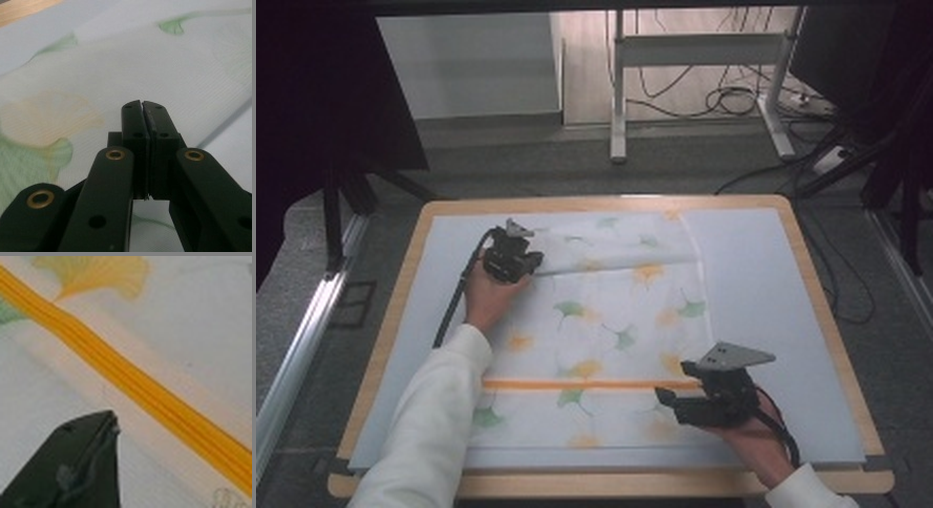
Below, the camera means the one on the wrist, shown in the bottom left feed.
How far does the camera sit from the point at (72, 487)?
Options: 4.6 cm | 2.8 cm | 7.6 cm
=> 7.6 cm
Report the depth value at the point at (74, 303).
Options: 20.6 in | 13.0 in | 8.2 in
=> 8.2 in
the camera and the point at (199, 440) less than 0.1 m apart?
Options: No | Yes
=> No
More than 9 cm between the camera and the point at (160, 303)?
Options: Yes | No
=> Yes
